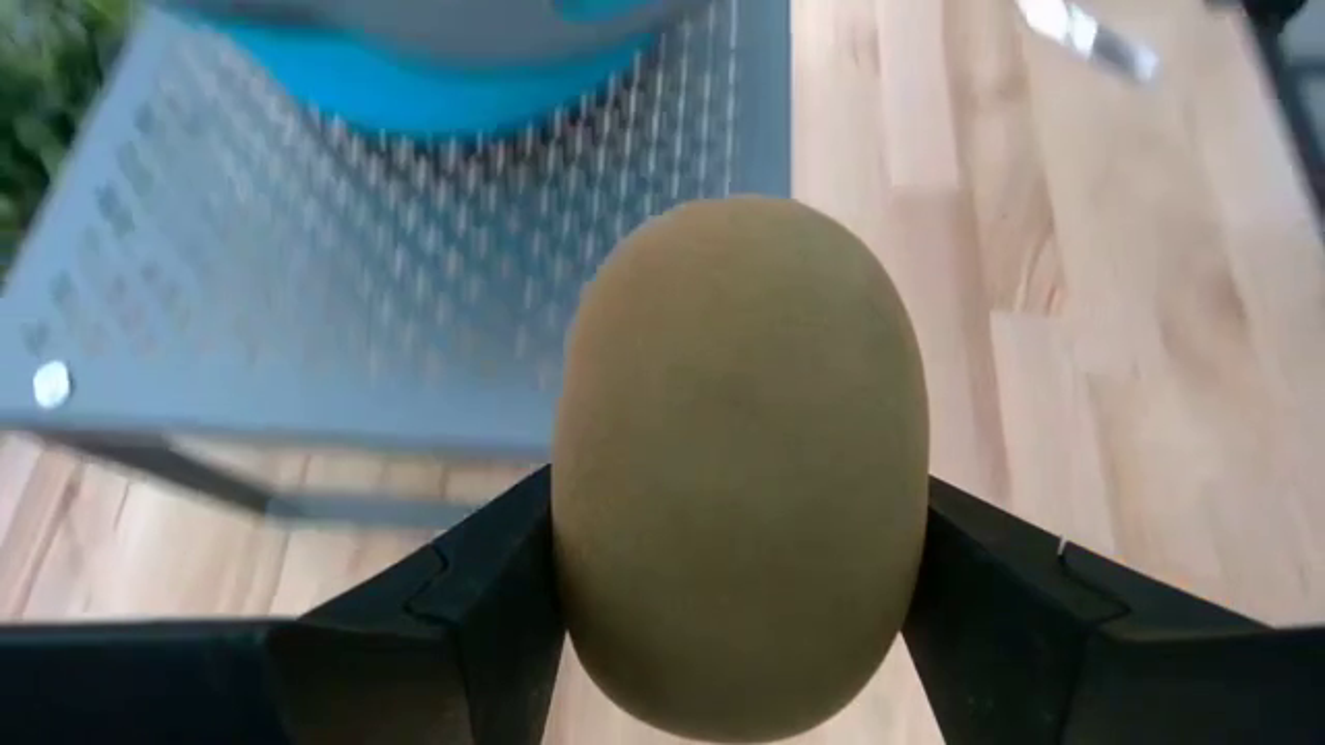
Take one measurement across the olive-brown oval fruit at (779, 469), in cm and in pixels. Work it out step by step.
Actual size ≈ 4.4 cm
Edge pixels: (553, 469), (926, 469)
Size in the image = 926 − 553 = 373 px
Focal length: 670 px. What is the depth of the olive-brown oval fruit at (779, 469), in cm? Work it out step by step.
Depth = focal length × actual size / size in the image = 670 × 4.4 / 373 = 7.9 cm
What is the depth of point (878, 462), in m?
0.075
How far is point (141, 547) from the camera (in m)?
0.313
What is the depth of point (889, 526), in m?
0.076
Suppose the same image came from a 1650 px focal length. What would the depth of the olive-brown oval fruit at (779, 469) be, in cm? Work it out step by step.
Depth = focal length × actual size / size in the image = 1650 × 4.4 / 373 = 19.5 cm
